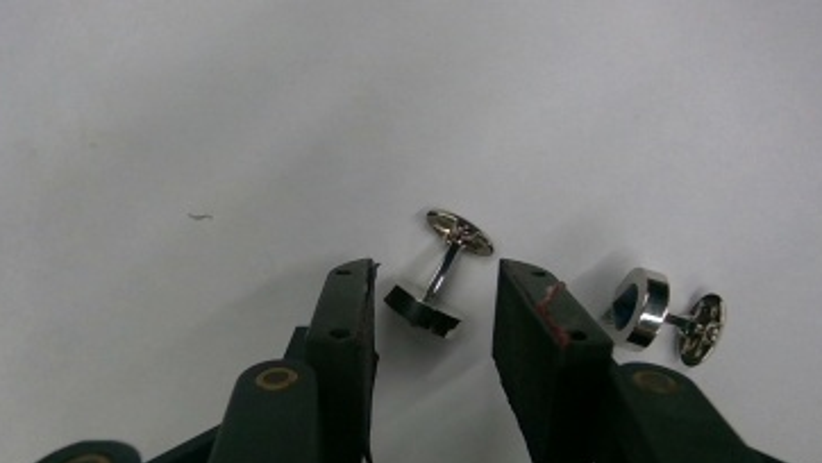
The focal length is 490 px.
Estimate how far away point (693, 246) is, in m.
0.12
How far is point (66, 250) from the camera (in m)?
0.12
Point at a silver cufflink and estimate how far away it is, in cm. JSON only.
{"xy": [636, 314], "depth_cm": 10.3}
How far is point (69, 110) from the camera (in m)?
0.12
